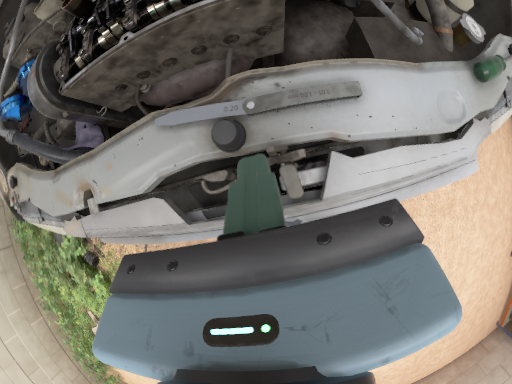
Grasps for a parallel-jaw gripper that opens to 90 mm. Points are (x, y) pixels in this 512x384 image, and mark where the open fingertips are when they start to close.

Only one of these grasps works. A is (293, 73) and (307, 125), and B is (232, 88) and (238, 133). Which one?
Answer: A

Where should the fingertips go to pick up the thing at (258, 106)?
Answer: [[251, 88], [258, 127]]

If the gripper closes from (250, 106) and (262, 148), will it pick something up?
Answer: No

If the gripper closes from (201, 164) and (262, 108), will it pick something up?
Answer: Yes

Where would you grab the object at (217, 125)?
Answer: [[215, 158], [245, 113]]

